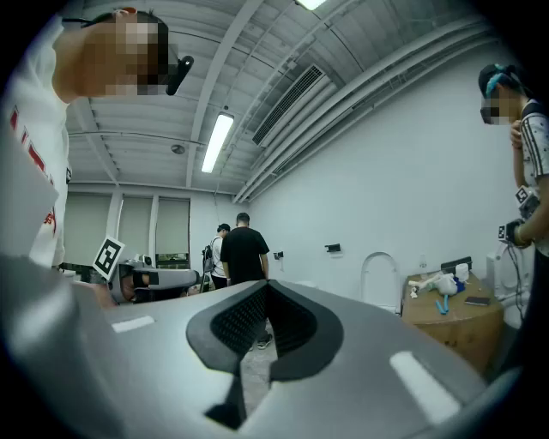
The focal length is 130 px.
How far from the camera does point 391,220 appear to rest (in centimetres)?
101.4

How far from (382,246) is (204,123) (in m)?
2.67

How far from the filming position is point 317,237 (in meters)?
1.76

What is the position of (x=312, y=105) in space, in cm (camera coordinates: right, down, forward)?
(44.6, -127.2, 114.5)

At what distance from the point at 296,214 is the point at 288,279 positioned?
1.16m

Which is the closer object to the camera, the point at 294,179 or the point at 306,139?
the point at 306,139

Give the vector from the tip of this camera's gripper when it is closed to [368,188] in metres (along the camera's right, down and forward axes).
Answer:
(1.055, -0.382, 1.107)

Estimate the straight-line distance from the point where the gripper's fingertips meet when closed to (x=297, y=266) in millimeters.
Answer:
2115

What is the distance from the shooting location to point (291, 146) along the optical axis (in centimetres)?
173.3

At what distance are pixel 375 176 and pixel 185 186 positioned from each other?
3401mm

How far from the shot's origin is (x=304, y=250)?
1950 mm

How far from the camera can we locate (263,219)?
2.93 m

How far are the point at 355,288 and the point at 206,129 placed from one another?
2.91 m

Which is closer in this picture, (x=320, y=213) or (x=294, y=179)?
(x=320, y=213)

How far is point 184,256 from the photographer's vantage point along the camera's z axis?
2460 mm

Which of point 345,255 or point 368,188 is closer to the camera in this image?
point 368,188

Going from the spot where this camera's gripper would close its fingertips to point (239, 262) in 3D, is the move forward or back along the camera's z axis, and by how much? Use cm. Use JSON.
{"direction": "forward", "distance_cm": 118.2}

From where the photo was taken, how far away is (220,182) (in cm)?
290.9

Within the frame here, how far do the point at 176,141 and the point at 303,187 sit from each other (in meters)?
2.14

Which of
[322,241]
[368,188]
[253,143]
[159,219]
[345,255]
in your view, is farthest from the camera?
[159,219]

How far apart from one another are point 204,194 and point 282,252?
7.727 ft

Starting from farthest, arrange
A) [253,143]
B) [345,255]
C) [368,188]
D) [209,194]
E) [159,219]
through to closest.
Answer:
1. [209,194]
2. [159,219]
3. [253,143]
4. [345,255]
5. [368,188]

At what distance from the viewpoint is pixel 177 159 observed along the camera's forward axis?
193.6cm

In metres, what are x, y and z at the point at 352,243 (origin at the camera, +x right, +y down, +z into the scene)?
(0.930, 0.291, 1.350)

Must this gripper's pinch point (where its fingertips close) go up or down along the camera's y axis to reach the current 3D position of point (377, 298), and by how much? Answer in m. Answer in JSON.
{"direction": "down", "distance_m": 0.660}

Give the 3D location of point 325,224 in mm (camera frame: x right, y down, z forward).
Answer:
(708, 82, 1666)

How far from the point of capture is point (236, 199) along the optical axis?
3.13m
